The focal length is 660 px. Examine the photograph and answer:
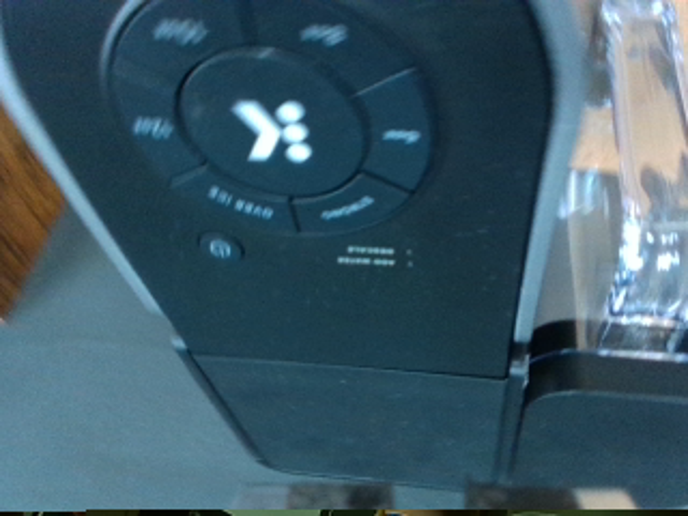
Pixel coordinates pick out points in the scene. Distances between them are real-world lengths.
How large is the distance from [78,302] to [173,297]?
0.38m

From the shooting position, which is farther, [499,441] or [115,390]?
[115,390]

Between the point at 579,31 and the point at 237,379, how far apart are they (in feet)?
0.58

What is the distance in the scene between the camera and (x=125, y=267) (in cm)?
19.1

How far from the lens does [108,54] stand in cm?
12.6

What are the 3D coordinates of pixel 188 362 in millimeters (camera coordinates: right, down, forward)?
(-60, 38, 238)

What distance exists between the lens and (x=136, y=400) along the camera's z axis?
475 millimetres

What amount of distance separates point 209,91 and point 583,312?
0.16m

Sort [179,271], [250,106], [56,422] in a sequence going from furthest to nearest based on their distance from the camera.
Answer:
[56,422] > [179,271] > [250,106]

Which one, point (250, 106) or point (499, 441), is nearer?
point (250, 106)

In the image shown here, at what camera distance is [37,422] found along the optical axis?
1.580 feet

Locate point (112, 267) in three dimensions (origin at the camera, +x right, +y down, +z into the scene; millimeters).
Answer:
(-204, 9, 557)

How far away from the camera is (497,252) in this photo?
0.16m

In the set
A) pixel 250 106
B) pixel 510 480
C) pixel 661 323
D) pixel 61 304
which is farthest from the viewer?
pixel 61 304

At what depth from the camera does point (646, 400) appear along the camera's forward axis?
0.700 ft

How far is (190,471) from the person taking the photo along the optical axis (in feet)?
1.44

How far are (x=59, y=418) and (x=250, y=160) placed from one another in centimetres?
41.2

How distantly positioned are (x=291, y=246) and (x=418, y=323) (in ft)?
0.16

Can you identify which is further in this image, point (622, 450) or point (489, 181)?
point (622, 450)

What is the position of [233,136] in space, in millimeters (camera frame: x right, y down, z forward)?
(-26, -25, 138)

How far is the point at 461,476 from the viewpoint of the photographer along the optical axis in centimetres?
29.7

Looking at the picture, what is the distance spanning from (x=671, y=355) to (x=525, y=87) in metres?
0.14

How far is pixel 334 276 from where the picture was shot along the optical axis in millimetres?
177
